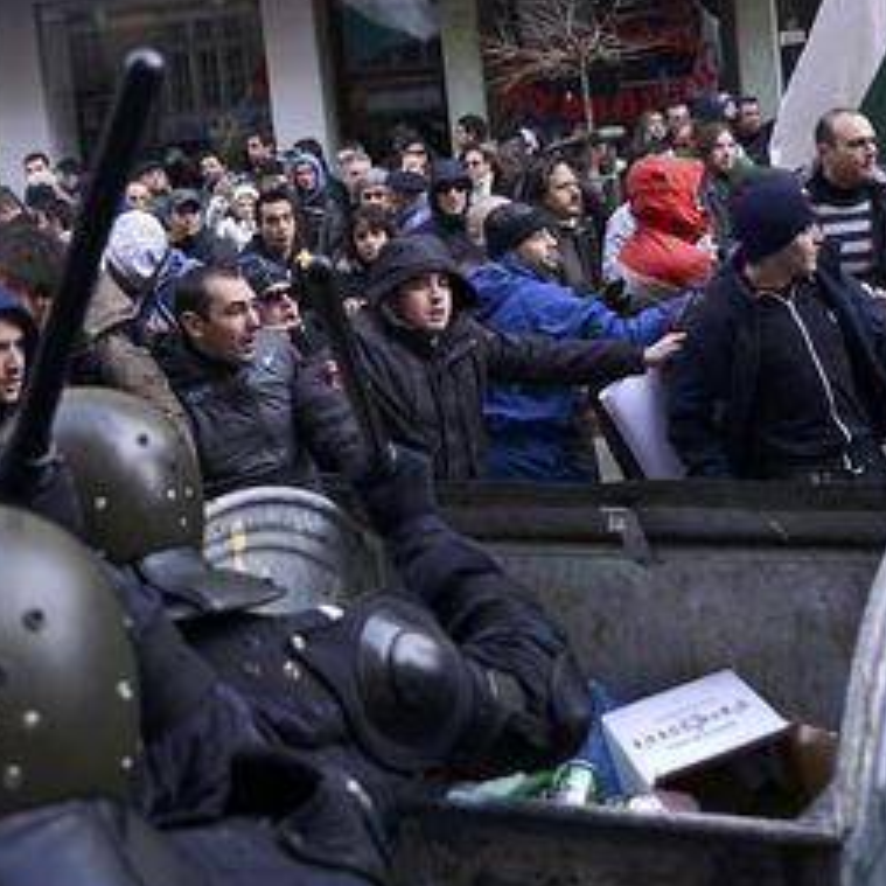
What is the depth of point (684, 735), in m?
3.42
